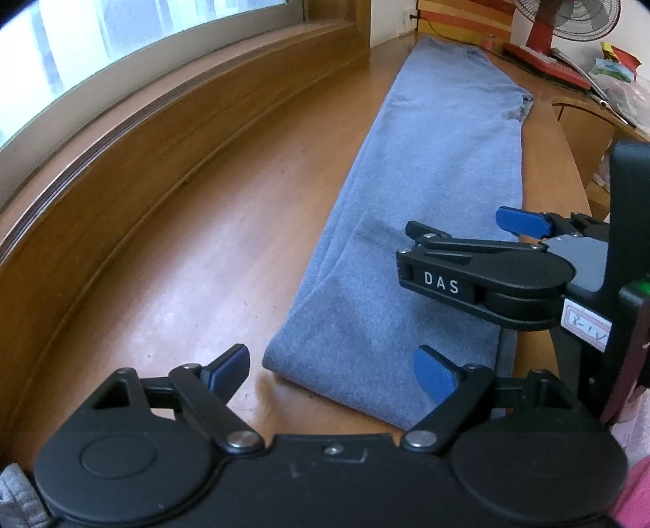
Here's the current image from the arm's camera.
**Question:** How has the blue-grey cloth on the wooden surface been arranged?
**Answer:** Folded into a long strip

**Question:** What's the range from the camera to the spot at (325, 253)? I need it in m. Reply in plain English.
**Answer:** Depth: 0.206 m.

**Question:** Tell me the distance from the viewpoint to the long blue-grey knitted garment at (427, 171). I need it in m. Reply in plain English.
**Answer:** That's 0.258 m.

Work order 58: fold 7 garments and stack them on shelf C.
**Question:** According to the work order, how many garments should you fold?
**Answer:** You should fold 7 garments.

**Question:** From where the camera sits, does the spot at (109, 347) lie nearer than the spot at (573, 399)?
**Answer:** no

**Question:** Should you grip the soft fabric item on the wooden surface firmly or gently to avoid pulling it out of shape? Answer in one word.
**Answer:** Gently

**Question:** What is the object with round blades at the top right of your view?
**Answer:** It is an electric fan with a red base.

